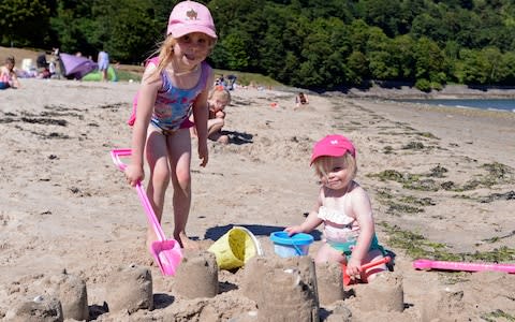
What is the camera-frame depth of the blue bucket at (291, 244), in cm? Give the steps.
Edge pixels: (269, 239), (313, 239)
True size parallel to the image plane ≈ 26.6 cm
Size in pixels = 313 − 269 = 44 px
Focal length ≈ 640 px
Depth = focal length × true size ÷ size in pixels = 640 × 26.6 ÷ 44 = 386.9 cm
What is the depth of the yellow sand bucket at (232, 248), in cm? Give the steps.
Edge pixels: (217, 265), (258, 240)
True size parallel to the image plane ≈ 29.8 cm
Size in pixels = √((258 − 217)² + (265 − 240)²) = 48 px
Depth = focal length × true size ÷ size in pixels = 640 × 29.8 ÷ 48 = 397.3 cm
